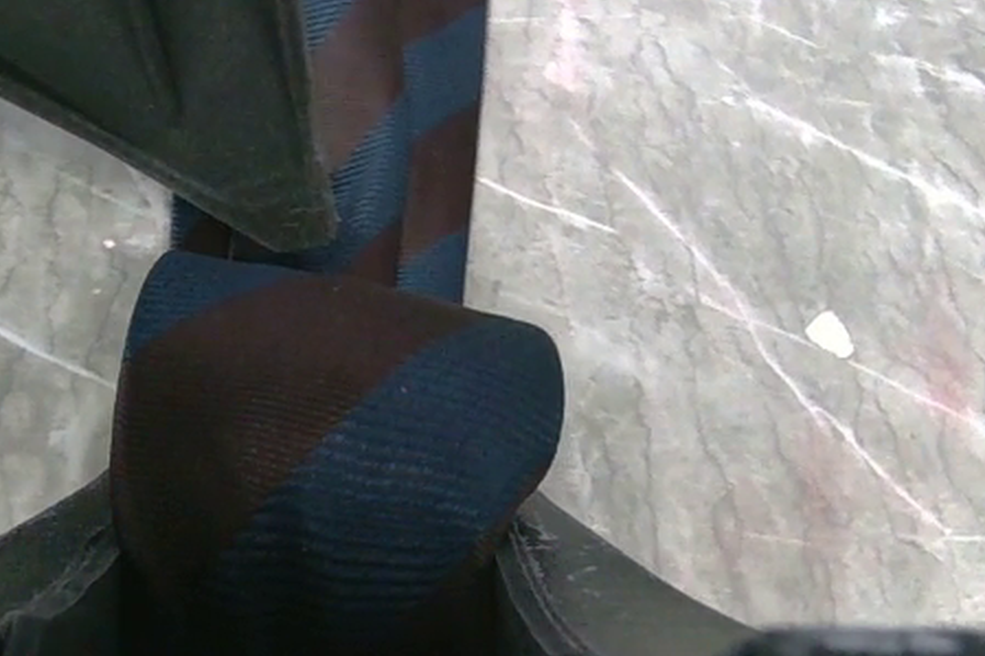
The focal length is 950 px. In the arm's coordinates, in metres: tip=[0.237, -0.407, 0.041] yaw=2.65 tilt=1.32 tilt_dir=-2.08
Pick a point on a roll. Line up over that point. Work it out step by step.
Roll: pixel (336, 457)
Spot straight below the gripper: (336, 439)
Gap right in the picture ≈ -0.002 m
Gap up in the picture ≈ -0.016 m
Picture right, in the arm's axes = (cos(yaw), sin(yaw)) = (cos(2.65), sin(2.65)) = (-0.882, 0.472)
Picture up, in the arm's axes = (-sin(yaw), cos(yaw)) = (-0.472, -0.882)
Move = gap right × picture right + gap up × picture up = -0.002 × (-0.882, 0.472) + (-0.016) × (-0.472, -0.882) = (0.009, 0.013) m
Target = tip + move = (0.237, -0.407) + (0.009, 0.013) = (0.246, -0.394) m
Distance to move = √(0.009² + 0.013²) = 0.016 m
Lined up to begin with (within 0.02 m)? 0.016 < 0.02, so yes
